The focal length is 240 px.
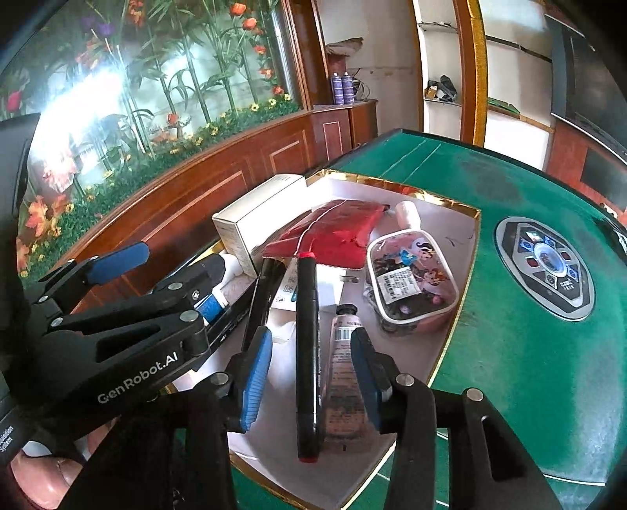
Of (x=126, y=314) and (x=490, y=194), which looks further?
(x=490, y=194)

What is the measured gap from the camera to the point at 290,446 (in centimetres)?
13.2

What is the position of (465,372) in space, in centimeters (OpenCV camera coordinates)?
(12.2, 7.9, 14.7)

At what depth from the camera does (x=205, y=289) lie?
116 millimetres

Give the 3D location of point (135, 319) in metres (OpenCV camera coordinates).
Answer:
(-0.073, 0.020, 0.080)

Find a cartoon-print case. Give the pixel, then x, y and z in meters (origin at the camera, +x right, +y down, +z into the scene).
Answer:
(412, 283), at (0.080, 0.009, 0.177)

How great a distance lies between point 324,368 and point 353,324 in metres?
0.039

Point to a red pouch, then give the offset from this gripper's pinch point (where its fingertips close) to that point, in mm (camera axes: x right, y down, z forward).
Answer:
(336, 232), offset (21, -68, 63)

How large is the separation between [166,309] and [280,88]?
4.419ft

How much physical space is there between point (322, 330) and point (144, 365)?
0.142 meters

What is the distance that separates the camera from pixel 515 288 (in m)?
0.186

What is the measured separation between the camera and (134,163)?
2.114ft

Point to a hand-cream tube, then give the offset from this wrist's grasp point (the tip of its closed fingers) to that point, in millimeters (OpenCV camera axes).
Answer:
(345, 376), offset (24, 37, 27)

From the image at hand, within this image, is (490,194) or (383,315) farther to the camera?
(490,194)

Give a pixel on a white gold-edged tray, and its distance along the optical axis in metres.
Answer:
[443, 345], 0.131 metres

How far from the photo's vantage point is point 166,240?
2.671ft

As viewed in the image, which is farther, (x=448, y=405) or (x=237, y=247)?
(x=237, y=247)

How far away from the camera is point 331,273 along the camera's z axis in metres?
0.178

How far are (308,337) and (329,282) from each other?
5.2 centimetres

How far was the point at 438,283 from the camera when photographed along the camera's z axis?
0.554 feet

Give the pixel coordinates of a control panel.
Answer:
[544,267]

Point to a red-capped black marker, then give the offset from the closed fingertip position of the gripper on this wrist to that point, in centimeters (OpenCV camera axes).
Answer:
(307, 353), offset (-0.2, 1.2, 0.7)

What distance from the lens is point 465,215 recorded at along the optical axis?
0.758 feet
